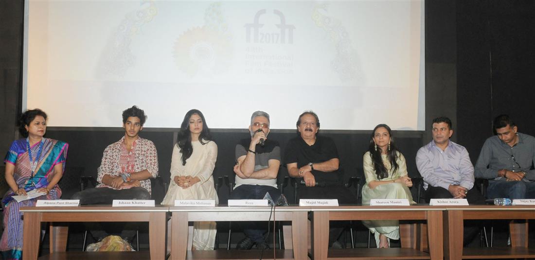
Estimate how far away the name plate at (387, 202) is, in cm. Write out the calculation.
Edge pixels: (369, 202), (409, 202)
Physical size ~ 25.0 cm
Apparent size = 409 - 369 = 40 px
Focal length ~ 440 px
Distance from the camera = focal length * physical size / apparent size = 440 * 25.0 / 40 = 275.0 cm
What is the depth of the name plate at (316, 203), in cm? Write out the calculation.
Edge pixels: (299, 202), (338, 202)
Physical size ~ 23.8 cm
Apparent size = 338 - 299 = 39 px
Distance from the camera = focal length * physical size / apparent size = 440 * 23.8 / 39 = 268.5 cm
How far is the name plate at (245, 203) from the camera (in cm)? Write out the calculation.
Edge pixels: (227, 202), (268, 202)
Physical size ~ 24.4 cm
Apparent size = 268 - 227 = 41 px
Distance from the camera = focal length * physical size / apparent size = 440 * 24.4 / 41 = 261.9 cm
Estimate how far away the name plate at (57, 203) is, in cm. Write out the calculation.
Edge pixels: (35, 203), (79, 203)
Physical size ~ 26.2 cm
Apparent size = 79 - 35 = 44 px
Distance from the camera = focal length * physical size / apparent size = 440 * 26.2 / 44 = 262.0 cm
